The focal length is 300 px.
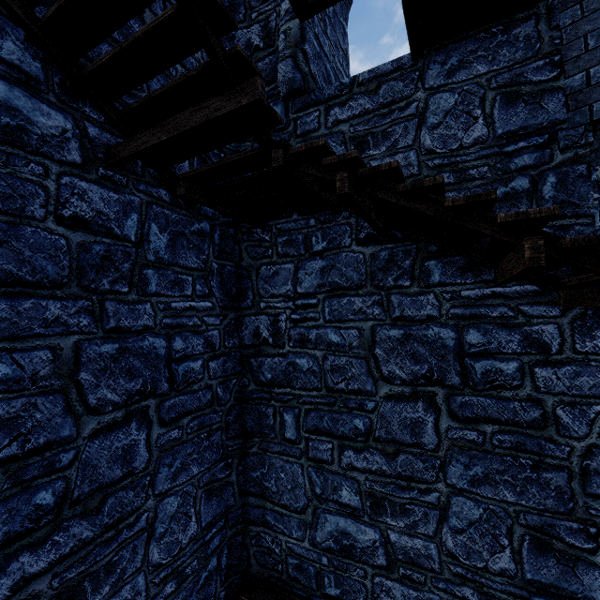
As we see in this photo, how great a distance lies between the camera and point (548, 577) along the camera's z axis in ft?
10.7

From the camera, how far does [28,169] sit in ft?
9.05

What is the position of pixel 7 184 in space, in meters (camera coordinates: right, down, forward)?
(-2.56, -1.01, 2.62)

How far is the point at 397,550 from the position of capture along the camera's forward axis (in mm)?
3988

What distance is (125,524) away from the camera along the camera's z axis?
11.0ft

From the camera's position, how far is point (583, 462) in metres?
3.16

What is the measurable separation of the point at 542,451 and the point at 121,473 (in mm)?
4684

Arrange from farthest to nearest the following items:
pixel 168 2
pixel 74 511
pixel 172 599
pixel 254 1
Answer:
pixel 254 1
pixel 168 2
pixel 172 599
pixel 74 511

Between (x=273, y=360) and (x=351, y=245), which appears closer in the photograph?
(x=351, y=245)

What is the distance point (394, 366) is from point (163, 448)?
10.5 feet

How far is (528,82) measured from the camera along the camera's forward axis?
346 cm

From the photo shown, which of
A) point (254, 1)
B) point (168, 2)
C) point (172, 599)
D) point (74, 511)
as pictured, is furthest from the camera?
point (254, 1)

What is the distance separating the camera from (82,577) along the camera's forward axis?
9.73 ft

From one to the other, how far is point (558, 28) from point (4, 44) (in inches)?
220

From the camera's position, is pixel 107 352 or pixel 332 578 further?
pixel 332 578

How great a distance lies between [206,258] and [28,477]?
3162 millimetres

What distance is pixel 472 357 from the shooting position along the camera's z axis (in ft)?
12.0

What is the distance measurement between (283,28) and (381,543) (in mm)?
7718

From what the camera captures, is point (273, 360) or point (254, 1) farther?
point (254, 1)

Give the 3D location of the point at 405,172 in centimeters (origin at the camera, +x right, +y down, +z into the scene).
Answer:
(143, -173, 406)

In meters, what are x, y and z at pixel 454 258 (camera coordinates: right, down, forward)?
(1.93, -0.52, 3.76)

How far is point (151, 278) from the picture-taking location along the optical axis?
382 cm

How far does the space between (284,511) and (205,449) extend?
65.2 inches
